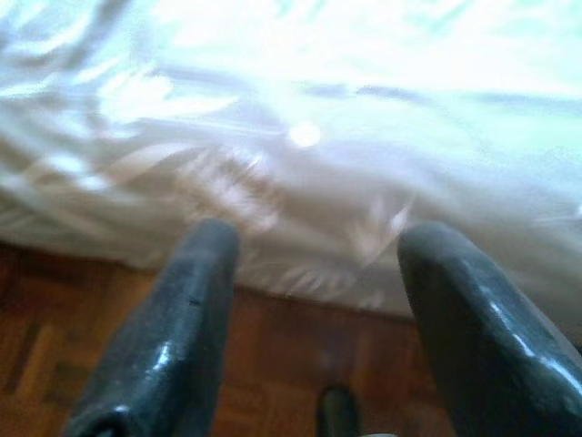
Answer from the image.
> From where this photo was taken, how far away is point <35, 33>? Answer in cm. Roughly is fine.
31
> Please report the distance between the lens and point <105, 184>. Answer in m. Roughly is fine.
0.30
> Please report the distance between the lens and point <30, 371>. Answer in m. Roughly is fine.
0.70
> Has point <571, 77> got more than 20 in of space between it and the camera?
no
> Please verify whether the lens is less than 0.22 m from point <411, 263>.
yes
